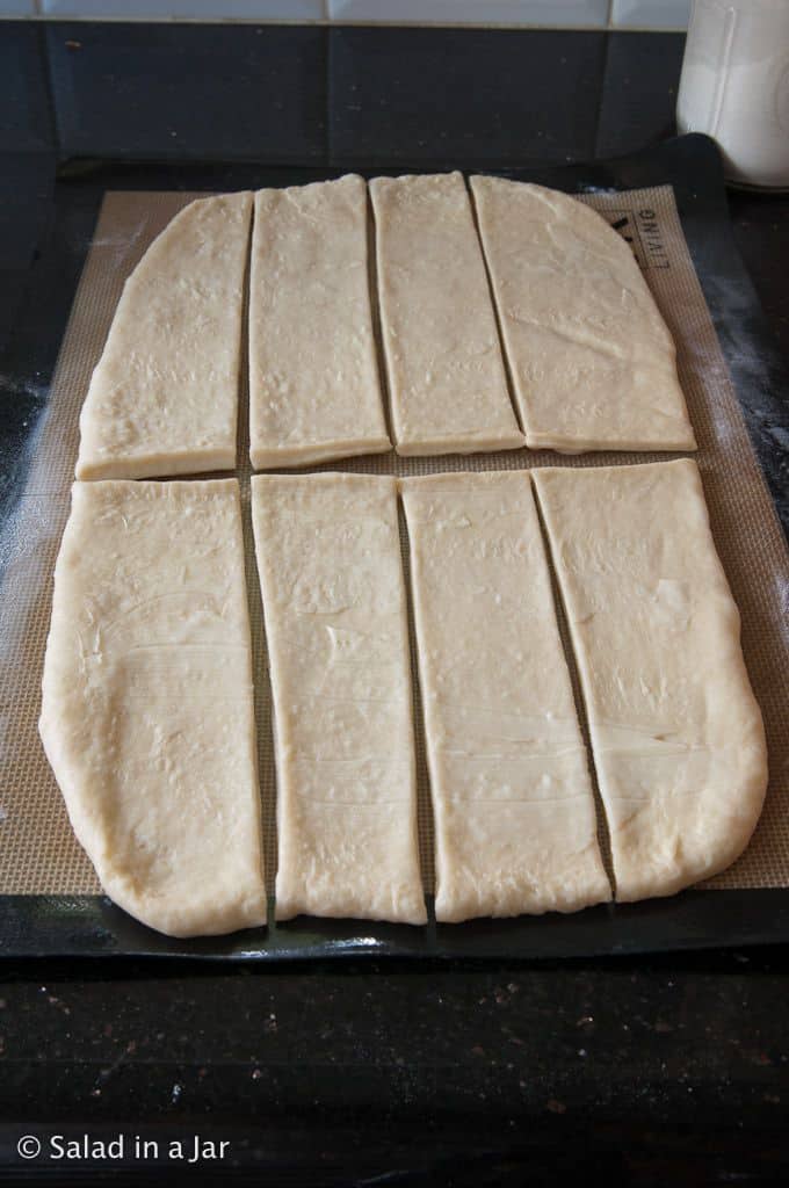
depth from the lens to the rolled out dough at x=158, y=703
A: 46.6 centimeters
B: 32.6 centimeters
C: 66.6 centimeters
C
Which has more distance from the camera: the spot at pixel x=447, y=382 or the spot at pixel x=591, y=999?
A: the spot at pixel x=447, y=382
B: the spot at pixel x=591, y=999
A
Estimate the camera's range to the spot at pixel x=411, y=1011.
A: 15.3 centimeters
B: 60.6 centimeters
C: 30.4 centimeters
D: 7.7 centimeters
B
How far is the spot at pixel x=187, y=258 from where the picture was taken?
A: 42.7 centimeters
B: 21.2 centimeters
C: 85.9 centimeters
C
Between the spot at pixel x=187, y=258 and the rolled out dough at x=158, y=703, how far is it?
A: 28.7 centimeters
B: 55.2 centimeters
A
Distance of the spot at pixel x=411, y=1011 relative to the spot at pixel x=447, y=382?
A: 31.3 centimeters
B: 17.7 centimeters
A
